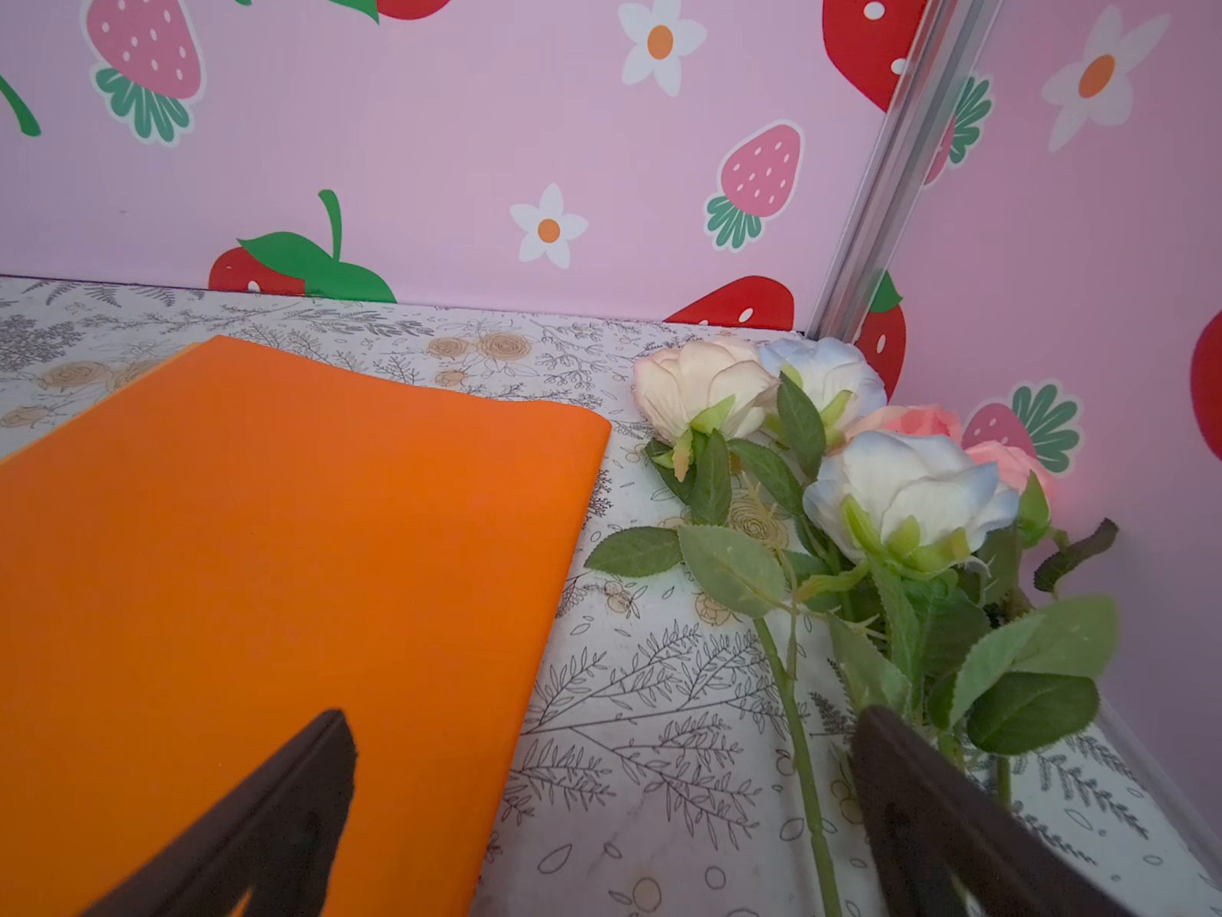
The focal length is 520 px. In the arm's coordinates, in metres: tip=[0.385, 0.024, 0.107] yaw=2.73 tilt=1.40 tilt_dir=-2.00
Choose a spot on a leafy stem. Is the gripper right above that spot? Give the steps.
Leafy stem: pixel (767, 641)
Where the gripper would land: (559, 910)
Error right in the image: about 0.078 m
Error up in the image: about 0.078 m
Image right, in the arm's axes = (cos(yaw), sin(yaw)) = (cos(2.73), sin(2.73)) = (-0.916, 0.400)
Image up, in the arm's axes = (-sin(yaw), cos(yaw)) = (-0.400, -0.916)
Move = error right * image right + error up * image up = 0.078 * (-0.916, 0.400) + 0.078 * (-0.400, -0.916) = (-0.103, -0.040) m
Target = tip + move = (0.385, 0.024) + (-0.103, -0.040) = (0.282, -0.016) m
Length of the move = sqrt((-0.103)^2 + (-0.040)^2) = 0.110 m
Lined up (within 0.02 m)? 0.110 >= 0.02, so no
